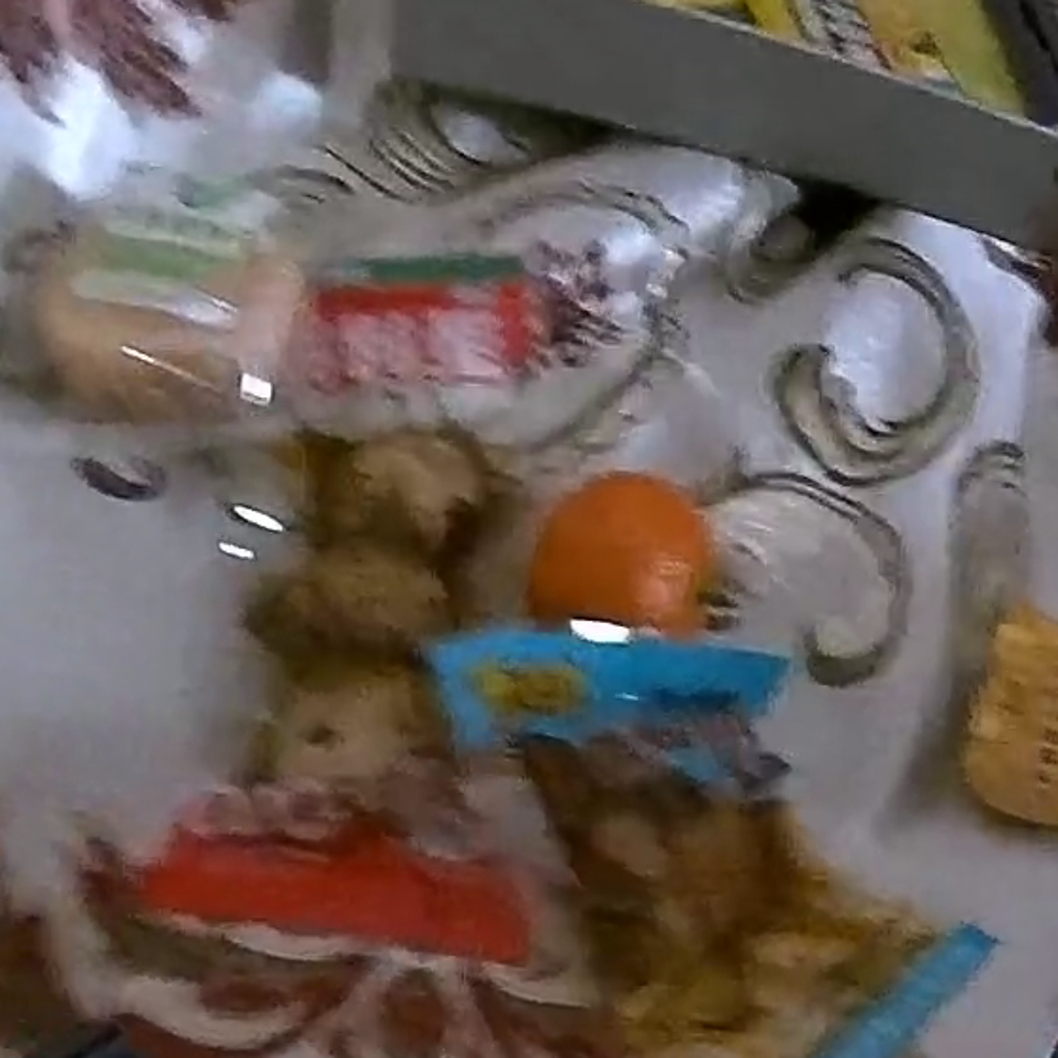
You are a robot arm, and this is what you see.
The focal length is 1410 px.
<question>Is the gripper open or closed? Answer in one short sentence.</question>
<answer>I can't tell, because no gripper fingers are clearly visible.</answer>
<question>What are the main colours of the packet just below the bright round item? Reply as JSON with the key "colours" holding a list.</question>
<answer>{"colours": ["blue", "yellow"]}</answer>
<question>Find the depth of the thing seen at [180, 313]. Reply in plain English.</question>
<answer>The range from the camera to the thing seen at [180, 313] is 23.2 centimetres.</answer>
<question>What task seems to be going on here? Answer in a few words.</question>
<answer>Possibly picking or sorting packaged snacks</answer>
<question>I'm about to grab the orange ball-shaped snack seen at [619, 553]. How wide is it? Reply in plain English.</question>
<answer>To fit around the orange ball-shaped snack seen at [619, 553], the fingers should spread 3.2 centimetres.</answer>
